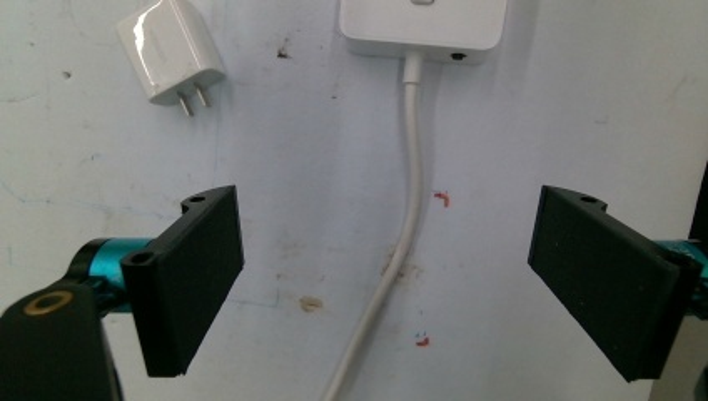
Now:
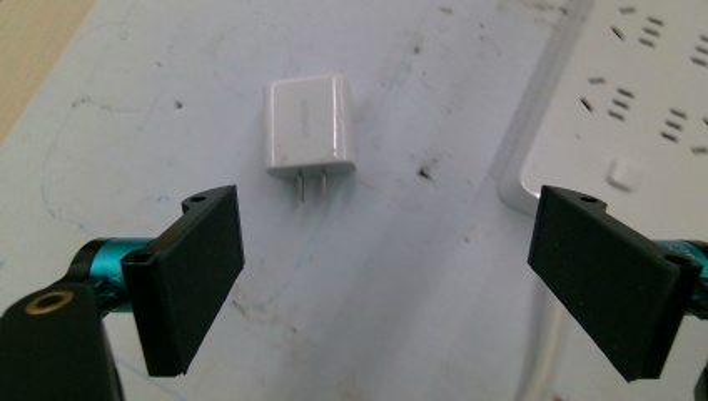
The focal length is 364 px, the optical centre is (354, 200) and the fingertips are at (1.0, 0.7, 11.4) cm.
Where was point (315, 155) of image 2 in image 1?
[178, 73]
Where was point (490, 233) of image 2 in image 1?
[350, 84]
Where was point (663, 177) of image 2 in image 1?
out of view
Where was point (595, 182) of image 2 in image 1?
[401, 6]
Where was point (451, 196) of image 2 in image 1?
[311, 65]
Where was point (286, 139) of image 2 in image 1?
[150, 69]
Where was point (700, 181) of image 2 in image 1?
out of view
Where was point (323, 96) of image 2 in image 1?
[165, 18]
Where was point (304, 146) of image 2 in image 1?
[167, 69]
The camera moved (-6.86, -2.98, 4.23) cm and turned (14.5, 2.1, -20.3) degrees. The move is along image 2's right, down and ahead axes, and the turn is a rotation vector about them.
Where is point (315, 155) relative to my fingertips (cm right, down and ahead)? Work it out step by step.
Same point in image 1: (178, 73)
Lens distortion: small
Without the rotation = (178, 73) rotated by (-14.5, -2.1, 20.3) degrees = (212, 116)
Parallax in x = 212 - 315 = -103 px
Pixels from centre = 212 - 354 = -142 px
Depth = (focal length · move right - pixels from centre · move ahead) / parallax = (364 · (-6.86) - (-142) · 4.23) / (-103) = (-2497.04 - (-600.66)) / (-103) = -1896.38 / (-103) = 18.4 cm
Right of the camera = (x - centre x) · depth / focal length = (315 - 354) · 18.4 / 364 = -2.0 cm
Down from the camera = (y - centre y) · depth / focal length = (155 - 200) · 18.4 / 364 = -2.3 cm
From the fingertips = (right, down, depth) - fingertips = (-2.0, -2.3, 18.4) - (1.0, 0.7, 11.4) = (-3.0, -3.0, 7.0) cm
Between the fingers? no
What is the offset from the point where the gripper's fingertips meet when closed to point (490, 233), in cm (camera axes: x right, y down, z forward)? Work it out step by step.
Same point in image 1: (350, 84)
Lens distortion: small
Without the rotation = (350, 84) rotated by (-14.5, -2.1, 20.3) degrees = (360, 181)
Parallax in x = 360 - 490 = -130 px
Pixels from centre = 360 - 354 = 6 px
Depth = (focal length · move right - pixels from centre · move ahead) / parallax = (364 · (-6.86) - 6 · 4.23) / (-130) = (-2497.04 - 25.38) / (-130) = -2522.42 / (-130) = 19.4 cm
Right of the camera = (x - centre x) · depth / focal length = (490 - 354) · 19.4 / 364 = 7.2 cm
Down from the camera = (y - centre y) · depth / focal length = (233 - 200) · 19.4 / 364 = 1.8 cm
From the fingertips = (right, down, depth) - fingertips = (7.2, 1.8, 19.4) - (1.0, 0.7, 11.4) = (6.2, 1.1, 8.0) cm
Between the fingers? no
